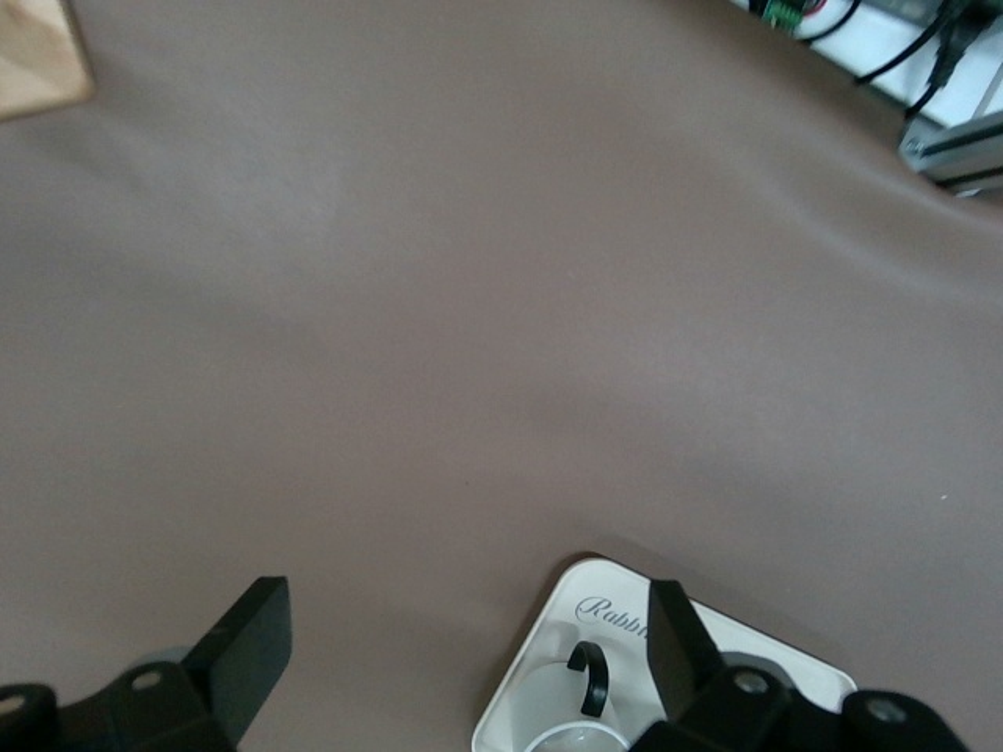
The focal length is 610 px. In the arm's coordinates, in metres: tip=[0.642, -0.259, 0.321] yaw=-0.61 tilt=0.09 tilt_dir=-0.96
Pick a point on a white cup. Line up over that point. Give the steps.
White cup: pixel (561, 708)
Going straight down, the gripper lands at: (459, 411)
Error right in the image ≈ 0.072 m
Error up in the image ≈ -0.220 m
Image right, in the arm's axes = (cos(yaw), sin(yaw)) = (cos(-0.61), sin(-0.61)) = (0.820, -0.573)
Image up, in the arm's axes = (-sin(yaw), cos(yaw)) = (0.573, 0.820)
Move = error right × image right + error up × image up = 0.072 × (0.820, -0.573) + (-0.220) × (0.573, 0.820) = (-0.067, -0.222) m
Goal = tip + move = (0.642, -0.259) + (-0.067, -0.222) = (0.575, -0.481) m
Length of the move = √((-0.067)² + (-0.222)²) = 0.232 m
Lined up already (within 0.02 m)? 0.232 ≥ 0.02, so no
